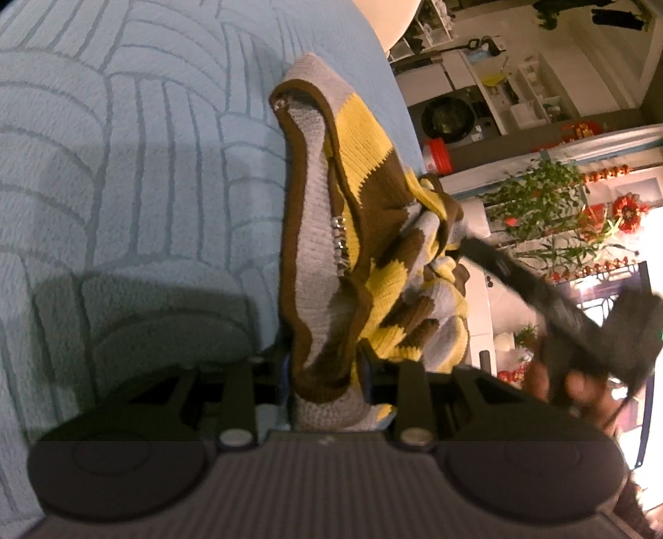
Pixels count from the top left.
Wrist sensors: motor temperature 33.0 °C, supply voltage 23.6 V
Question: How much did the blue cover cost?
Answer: Can't tell from the photo.

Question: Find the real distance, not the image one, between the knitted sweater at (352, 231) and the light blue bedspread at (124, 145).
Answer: Approximately 4.7 inches

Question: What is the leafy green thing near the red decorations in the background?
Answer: It is a plant.

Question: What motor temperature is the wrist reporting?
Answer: 33.0 °C

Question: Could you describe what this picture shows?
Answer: A black gripper is at a crumpled yellow, brown and grey knitted garment on a light blue patterned cover, with another dark device held by a hand and a cluttered room behind.

